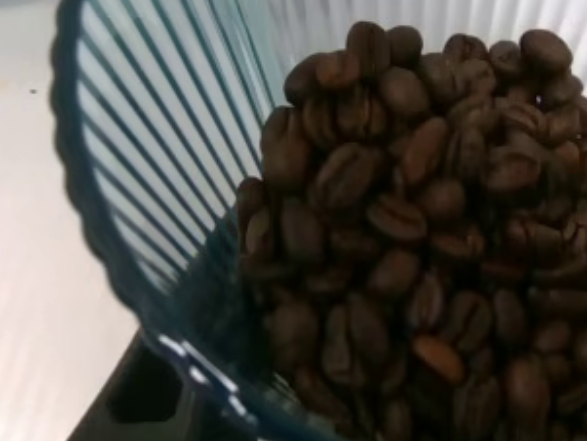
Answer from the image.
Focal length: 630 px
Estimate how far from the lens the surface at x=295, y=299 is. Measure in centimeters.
The surface at x=295, y=299 sits about 9.5 centimeters away.

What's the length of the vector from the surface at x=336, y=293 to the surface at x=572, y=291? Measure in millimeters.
About 35 millimeters, straight-line.

